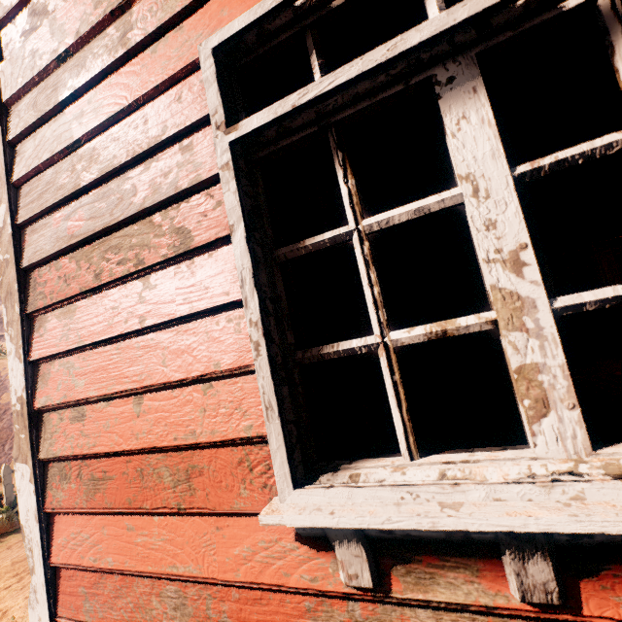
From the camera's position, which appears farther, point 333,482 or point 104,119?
point 104,119

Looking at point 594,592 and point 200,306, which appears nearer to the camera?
point 594,592

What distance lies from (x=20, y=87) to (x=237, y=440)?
193 cm

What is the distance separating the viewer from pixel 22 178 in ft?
4.80

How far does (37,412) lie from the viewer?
1383mm

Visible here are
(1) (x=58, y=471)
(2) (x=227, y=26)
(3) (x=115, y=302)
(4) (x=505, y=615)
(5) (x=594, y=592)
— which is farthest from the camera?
(1) (x=58, y=471)

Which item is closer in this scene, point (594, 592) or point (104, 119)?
point (594, 592)

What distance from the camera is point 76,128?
4.33ft

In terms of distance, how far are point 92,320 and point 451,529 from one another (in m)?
1.38

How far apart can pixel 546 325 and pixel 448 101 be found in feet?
2.02

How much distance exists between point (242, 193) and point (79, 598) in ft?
5.54

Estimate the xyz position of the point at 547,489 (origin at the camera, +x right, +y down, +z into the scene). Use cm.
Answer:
(49, 37, 65)

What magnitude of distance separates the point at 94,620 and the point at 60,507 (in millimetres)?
435

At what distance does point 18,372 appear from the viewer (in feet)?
4.55

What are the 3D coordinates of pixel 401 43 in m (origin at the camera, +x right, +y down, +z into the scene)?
(0.23, -0.67, 0.78)

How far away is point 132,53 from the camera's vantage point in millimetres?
1215

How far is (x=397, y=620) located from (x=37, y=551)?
1477 millimetres

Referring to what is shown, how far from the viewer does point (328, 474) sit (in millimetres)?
876

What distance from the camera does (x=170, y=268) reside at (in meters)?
1.12

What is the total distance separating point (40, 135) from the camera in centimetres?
143

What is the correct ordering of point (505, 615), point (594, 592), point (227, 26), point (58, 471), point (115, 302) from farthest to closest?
point (58, 471), point (115, 302), point (227, 26), point (505, 615), point (594, 592)

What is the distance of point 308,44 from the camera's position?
0.99 m

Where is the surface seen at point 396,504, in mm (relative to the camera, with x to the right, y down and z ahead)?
(204, 465, 746)
